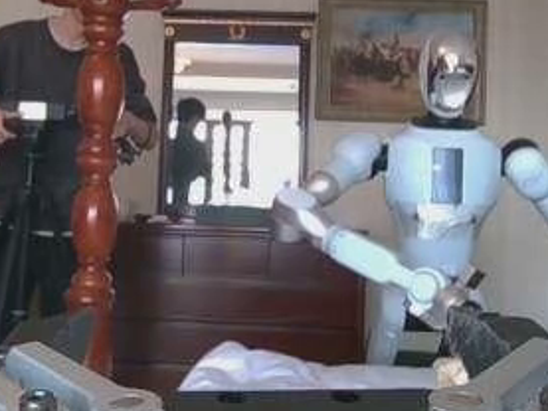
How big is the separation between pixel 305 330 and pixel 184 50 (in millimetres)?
1442

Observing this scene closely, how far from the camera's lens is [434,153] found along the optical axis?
6.403 feet

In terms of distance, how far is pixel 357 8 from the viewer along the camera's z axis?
12.364 feet

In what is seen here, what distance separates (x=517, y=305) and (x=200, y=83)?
6.085 feet

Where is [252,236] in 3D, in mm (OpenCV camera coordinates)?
(-94, 126, 3316)

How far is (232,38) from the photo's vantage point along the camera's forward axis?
372.4 centimetres

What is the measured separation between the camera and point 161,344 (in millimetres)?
3324

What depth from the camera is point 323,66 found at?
376.3 cm

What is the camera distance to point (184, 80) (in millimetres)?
3716

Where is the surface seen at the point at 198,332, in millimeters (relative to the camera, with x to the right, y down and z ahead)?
(-319, 534, 3324)

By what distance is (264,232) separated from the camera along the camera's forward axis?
3325 millimetres

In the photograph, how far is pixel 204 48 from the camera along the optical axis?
371.6 cm

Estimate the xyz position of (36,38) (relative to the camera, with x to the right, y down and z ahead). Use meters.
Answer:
(-0.711, -0.501, 2.269)

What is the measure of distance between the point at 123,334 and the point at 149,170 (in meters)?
0.815

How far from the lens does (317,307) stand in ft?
10.921
